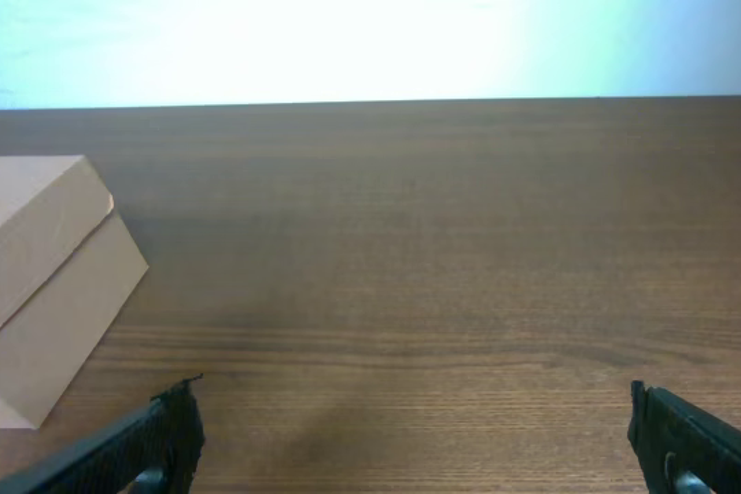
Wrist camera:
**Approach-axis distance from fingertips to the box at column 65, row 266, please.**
About 16 cm

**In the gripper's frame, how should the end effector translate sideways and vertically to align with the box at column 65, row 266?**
Left: 21 cm; down: 5 cm

